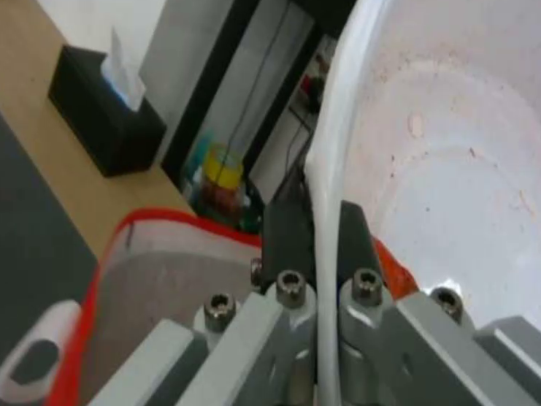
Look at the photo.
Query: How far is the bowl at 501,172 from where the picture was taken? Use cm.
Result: 18.6 cm
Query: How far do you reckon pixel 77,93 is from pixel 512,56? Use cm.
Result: 74.6 cm
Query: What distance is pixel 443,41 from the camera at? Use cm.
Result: 16.5 cm
